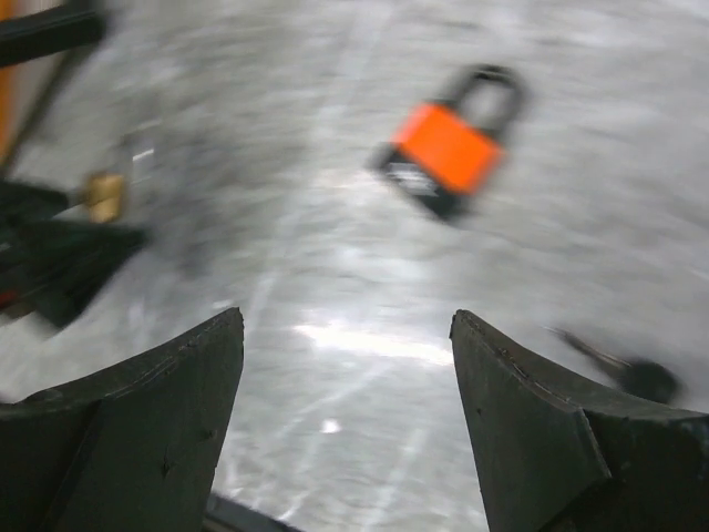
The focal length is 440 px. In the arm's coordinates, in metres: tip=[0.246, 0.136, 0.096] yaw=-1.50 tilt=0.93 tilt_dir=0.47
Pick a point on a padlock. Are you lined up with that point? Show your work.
Padlock: pixel (439, 157)
Going straight down, the gripper lands at: (431, 293)
Gap right in the picture ≈ 0.011 m
Gap up in the picture ≈ 0.065 m
Picture right, in the arm's axes = (cos(yaw), sin(yaw)) = (cos(-1.50), sin(-1.50)) = (0.071, -0.997)
Picture up, in the arm's axes = (-sin(yaw), cos(yaw)) = (0.997, 0.071)
Move = gap right × picture right + gap up × picture up = 0.011 × (0.071, -0.997) + 0.065 × (0.997, 0.071) = (0.066, -0.006) m
Goal = tip + move = (0.246, 0.136) + (0.066, -0.006) = (0.312, 0.130) m
Distance to move = √(0.066² + (-0.006)²) = 0.066 m
Lined up (within 0.02 m)? 0.066 ≥ 0.02, so no
